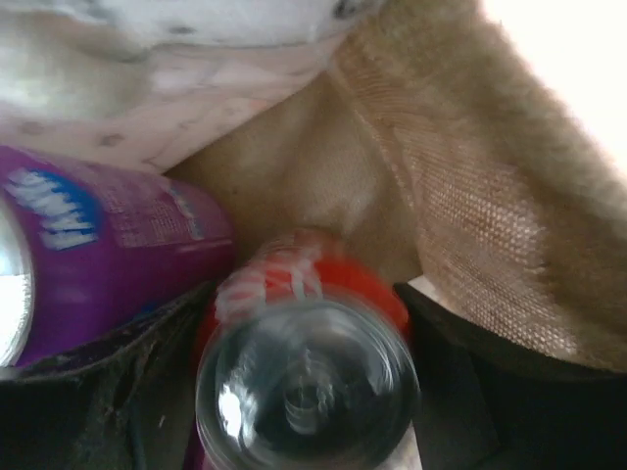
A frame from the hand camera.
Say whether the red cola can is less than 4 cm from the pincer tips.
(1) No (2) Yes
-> (1)
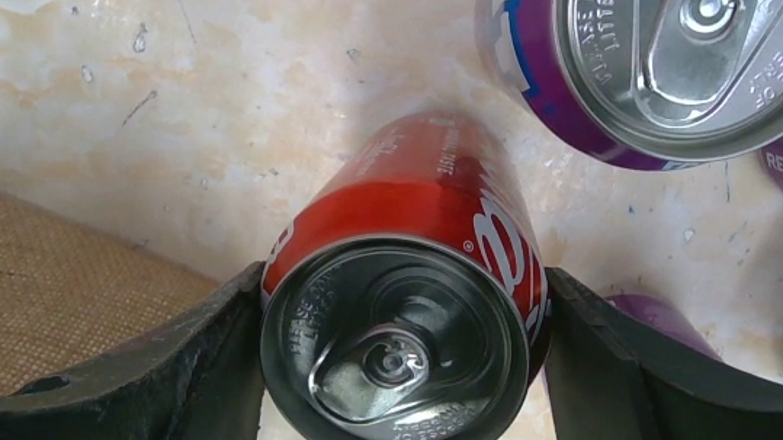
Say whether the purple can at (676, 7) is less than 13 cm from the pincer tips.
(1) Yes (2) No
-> (1)
